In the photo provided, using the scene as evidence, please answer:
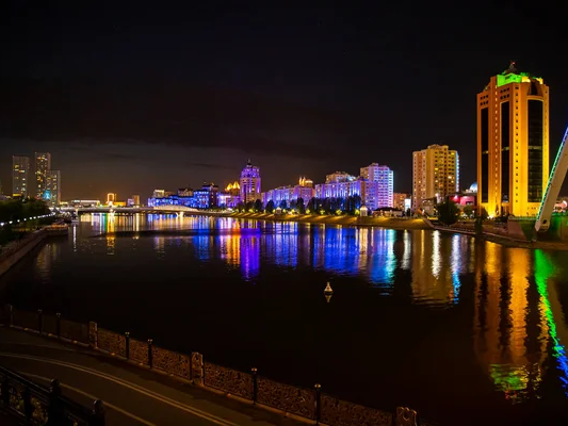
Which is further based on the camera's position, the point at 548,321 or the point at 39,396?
the point at 548,321

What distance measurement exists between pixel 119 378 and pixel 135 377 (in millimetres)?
348

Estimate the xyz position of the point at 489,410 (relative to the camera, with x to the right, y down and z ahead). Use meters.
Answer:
(5.19, 4.99, 11.29)

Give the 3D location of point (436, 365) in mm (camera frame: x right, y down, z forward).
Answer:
(4854, 4873, 14302)

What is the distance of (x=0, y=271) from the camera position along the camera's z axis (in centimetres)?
3205

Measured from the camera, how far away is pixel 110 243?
6390 cm

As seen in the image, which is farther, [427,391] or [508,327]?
[508,327]

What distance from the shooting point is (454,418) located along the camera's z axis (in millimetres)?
10913

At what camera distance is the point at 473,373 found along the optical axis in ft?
45.0

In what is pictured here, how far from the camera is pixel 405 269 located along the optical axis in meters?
36.8

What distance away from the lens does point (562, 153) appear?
46.4 m

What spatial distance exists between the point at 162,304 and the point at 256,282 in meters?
8.27

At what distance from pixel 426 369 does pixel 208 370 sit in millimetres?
7420

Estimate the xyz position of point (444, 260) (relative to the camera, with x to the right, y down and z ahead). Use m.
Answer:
(15.44, 4.56, 43.06)

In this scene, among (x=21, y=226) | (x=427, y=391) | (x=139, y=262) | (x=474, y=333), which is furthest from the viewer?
(x=21, y=226)

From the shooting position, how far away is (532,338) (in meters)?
17.5

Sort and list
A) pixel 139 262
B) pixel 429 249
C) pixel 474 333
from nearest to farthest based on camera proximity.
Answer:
1. pixel 474 333
2. pixel 139 262
3. pixel 429 249

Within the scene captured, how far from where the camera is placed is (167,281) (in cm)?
3160

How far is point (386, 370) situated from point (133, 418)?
8372 millimetres

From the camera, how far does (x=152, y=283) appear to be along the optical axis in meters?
30.7

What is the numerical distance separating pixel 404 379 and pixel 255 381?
6012 millimetres

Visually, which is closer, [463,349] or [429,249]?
[463,349]

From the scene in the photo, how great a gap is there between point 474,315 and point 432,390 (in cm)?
999
